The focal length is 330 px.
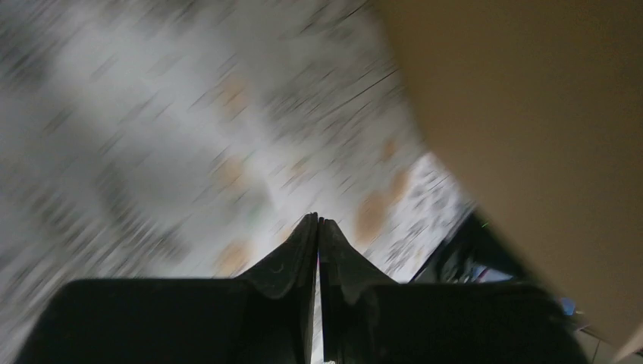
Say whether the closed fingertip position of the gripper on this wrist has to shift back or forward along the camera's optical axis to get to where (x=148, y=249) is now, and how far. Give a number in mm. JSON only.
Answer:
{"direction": "back", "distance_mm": 20}

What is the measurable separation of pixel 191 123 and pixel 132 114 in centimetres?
2.2

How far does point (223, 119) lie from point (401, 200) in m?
0.177

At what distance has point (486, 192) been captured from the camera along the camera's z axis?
0.697 feet

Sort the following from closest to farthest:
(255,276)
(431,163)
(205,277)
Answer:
(255,276), (205,277), (431,163)

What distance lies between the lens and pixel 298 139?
17.4cm

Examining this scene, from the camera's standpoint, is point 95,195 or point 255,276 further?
point 95,195

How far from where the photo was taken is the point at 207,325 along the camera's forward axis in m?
0.031

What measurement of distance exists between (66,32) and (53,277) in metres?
0.078

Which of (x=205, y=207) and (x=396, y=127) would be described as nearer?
(x=205, y=207)

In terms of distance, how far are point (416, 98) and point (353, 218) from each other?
9.3 cm

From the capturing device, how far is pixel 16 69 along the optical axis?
0.091 metres

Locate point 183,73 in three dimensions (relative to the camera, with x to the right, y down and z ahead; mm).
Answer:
(-54, -43, 124)

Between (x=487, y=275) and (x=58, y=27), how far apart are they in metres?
0.462

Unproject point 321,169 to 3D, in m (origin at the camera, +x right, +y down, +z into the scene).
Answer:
(-0.001, -0.009, 0.193)

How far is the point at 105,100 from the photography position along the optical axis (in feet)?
0.353

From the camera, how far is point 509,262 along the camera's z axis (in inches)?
14.80

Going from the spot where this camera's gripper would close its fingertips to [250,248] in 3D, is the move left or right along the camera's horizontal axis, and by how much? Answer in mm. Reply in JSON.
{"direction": "left", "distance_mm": 35}

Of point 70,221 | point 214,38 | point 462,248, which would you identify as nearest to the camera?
point 70,221

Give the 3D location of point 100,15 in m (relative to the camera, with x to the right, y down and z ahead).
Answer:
(-0.070, -0.054, 0.102)

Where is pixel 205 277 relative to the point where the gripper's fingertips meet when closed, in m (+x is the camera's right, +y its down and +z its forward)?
(-0.054, 0.025, 0.006)

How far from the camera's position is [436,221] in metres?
0.339

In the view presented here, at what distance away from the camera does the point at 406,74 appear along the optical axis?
217mm

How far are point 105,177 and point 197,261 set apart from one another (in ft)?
0.175

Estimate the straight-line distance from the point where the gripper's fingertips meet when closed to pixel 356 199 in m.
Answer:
0.080

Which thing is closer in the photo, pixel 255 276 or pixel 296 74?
pixel 255 276

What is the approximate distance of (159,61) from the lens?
0.383 feet
